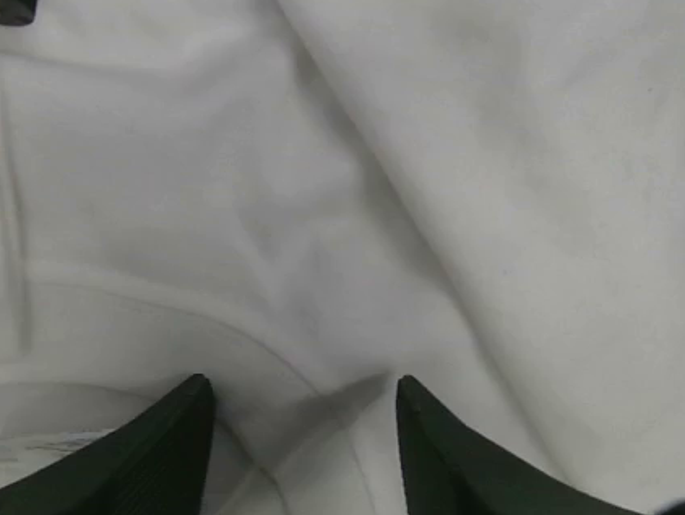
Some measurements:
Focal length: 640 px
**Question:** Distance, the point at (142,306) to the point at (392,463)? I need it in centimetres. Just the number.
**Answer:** 8

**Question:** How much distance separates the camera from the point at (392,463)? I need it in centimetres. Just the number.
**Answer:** 17

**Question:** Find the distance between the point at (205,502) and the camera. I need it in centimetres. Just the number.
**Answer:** 15

